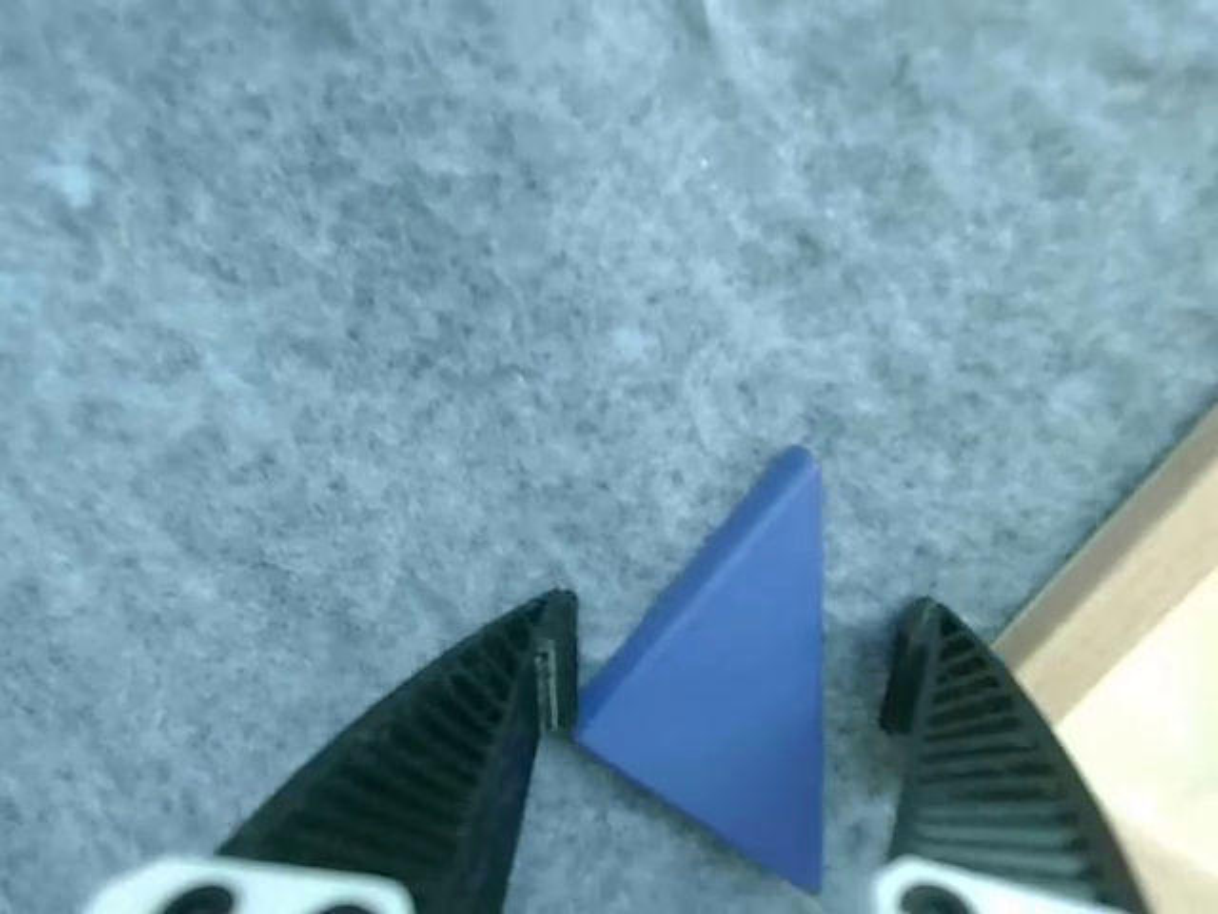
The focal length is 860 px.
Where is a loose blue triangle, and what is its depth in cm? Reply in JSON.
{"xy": [733, 676], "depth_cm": 11.8}
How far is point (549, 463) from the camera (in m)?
0.118
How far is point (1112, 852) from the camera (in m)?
0.078
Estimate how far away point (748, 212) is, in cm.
10.7
